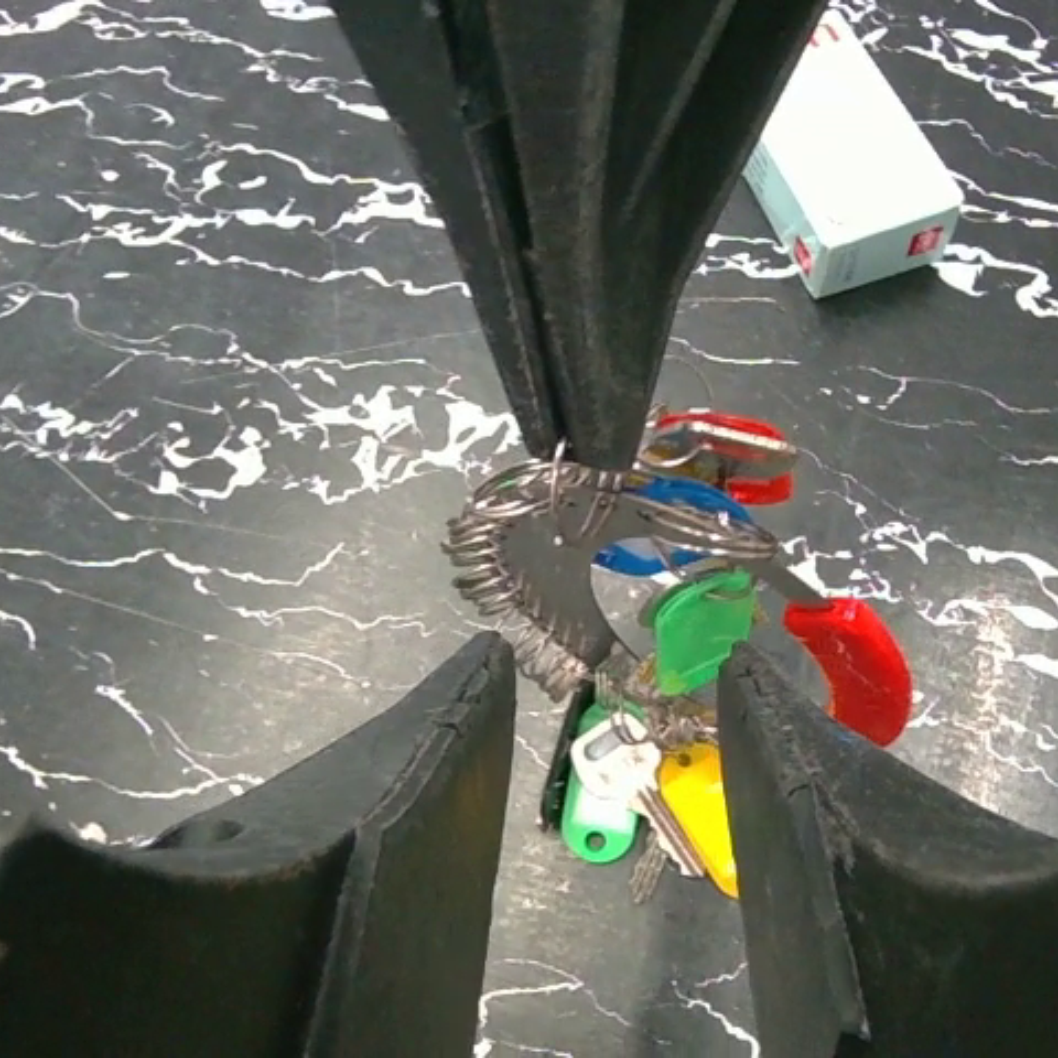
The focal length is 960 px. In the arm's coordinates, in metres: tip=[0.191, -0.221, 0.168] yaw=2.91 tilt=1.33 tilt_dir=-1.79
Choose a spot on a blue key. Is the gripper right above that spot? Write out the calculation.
Blue key: pixel (633, 560)
Going straight down, the gripper lands at: (643, 813)
Gap right in the picture ≈ 0.003 m
Gap up in the picture ≈ 0.021 m
Picture right, in the arm's axes = (cos(yaw), sin(yaw)) = (cos(2.91), sin(2.91)) = (-0.973, 0.230)
Picture up, in the arm's axes = (-sin(yaw), cos(yaw)) = (-0.230, -0.973)
Move = gap right × picture right + gap up × picture up = 0.003 × (-0.973, 0.230) + 0.021 × (-0.230, -0.973) = (-0.008, -0.020) m
Target = tip + move = (0.191, -0.221) + (-0.008, -0.020) = (0.183, -0.241) m
Distance to move = √((-0.008)² + (-0.020)²) = 0.022 m
Lined up (within 0.02 m)? 0.022 ≥ 0.02, so no
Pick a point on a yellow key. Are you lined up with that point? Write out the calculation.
Yellow key: pixel (693, 765)
Going straight down, the gripper lands at: (643, 813)
Gap right in the picture ≈ 0.016 m
Gap up in the picture ≈ 0.012 m
Picture right, in the arm's axes = (cos(yaw), sin(yaw)) = (cos(2.91), sin(2.91)) = (-0.973, 0.230)
Picture up, in the arm's axes = (-sin(yaw), cos(yaw)) = (-0.230, -0.973)
Move = gap right × picture right + gap up × picture up = 0.016 × (-0.973, 0.230) + 0.012 × (-0.230, -0.973) = (-0.018, -0.008) m
Target = tip + move = (0.191, -0.221) + (-0.018, -0.008) = (0.173, -0.229) m
Distance to move = √((-0.018)² + (-0.008)²) = 0.01970 m
Lined up (within 0.02 m)? 0.01970 < 0.02, so yes
